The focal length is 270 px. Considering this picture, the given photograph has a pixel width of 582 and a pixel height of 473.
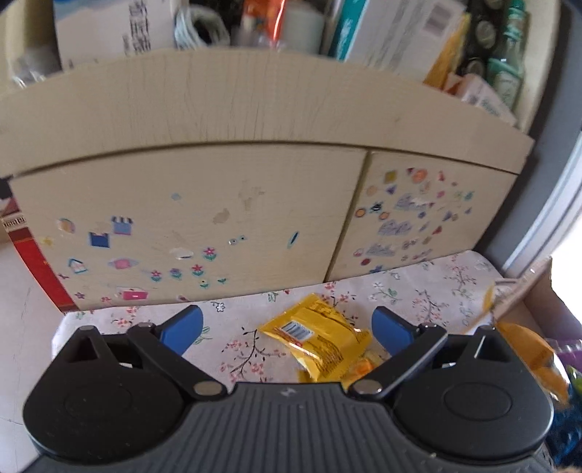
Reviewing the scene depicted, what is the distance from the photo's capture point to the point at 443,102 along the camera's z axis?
0.17m

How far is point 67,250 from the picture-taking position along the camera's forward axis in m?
0.16

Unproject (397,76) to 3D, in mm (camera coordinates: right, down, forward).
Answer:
(73, -111, 145)

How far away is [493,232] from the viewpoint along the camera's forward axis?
381 mm

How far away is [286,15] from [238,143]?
9.2cm

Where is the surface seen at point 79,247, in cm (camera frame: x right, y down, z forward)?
(-16.3, 0.3, 16.5)

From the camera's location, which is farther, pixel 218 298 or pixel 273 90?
pixel 218 298

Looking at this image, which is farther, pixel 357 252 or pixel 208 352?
pixel 357 252

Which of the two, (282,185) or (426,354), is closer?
(426,354)

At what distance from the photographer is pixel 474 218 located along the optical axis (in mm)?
293

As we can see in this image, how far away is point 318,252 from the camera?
0.798ft

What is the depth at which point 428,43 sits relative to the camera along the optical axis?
132 mm

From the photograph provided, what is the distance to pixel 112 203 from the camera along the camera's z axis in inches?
6.03

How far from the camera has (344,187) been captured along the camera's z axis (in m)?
0.20

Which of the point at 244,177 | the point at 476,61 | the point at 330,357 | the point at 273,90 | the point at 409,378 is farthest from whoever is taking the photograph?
the point at 476,61

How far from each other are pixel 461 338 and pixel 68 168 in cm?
22.0

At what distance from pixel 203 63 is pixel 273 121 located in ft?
0.18

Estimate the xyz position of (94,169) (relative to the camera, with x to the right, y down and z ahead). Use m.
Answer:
(-0.120, -0.046, 0.132)

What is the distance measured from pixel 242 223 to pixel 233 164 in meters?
0.05

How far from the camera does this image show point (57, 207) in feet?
0.45

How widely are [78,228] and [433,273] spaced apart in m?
0.38

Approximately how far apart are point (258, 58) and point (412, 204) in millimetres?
187

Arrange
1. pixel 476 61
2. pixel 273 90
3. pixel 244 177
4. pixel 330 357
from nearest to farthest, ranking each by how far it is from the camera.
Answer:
pixel 273 90 → pixel 244 177 → pixel 330 357 → pixel 476 61
